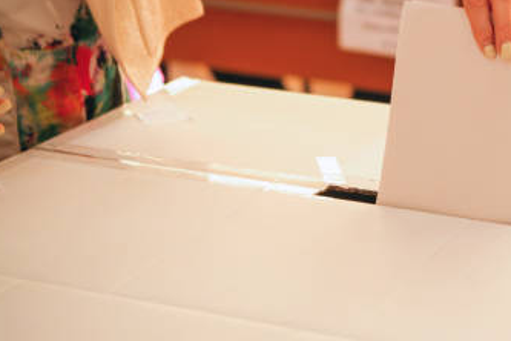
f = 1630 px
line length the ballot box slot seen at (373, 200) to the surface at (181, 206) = 0.5 ft
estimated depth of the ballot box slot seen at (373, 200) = 4.3 ft
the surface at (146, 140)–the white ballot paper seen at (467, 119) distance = 1.1 ft
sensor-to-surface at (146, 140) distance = 4.6 ft
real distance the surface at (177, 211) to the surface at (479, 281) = 0.9 ft
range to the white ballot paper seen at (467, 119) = 4.0 ft
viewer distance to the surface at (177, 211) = 4.2 ft
